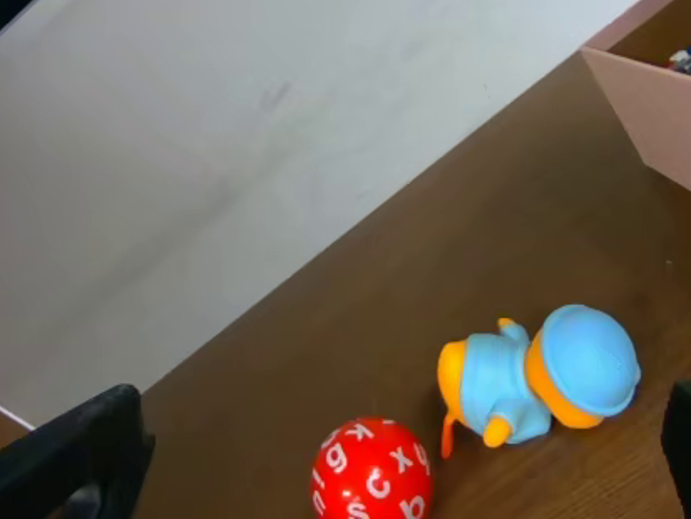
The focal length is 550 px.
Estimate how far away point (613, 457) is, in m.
0.25
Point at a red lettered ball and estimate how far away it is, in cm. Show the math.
Position in the image: (372, 469)
Edge pixels: (313, 467), (430, 467)
Apparent span = 430 − 313 = 117 px
Real span ≈ 6.0 cm
Distance = focal length × real span / apparent span = 550 × 6.0 / 117 = 28.2 cm
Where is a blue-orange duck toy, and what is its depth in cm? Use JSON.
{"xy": [544, 372], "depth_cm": 26.0}
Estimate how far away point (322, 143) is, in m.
0.60
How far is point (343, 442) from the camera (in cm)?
27.7
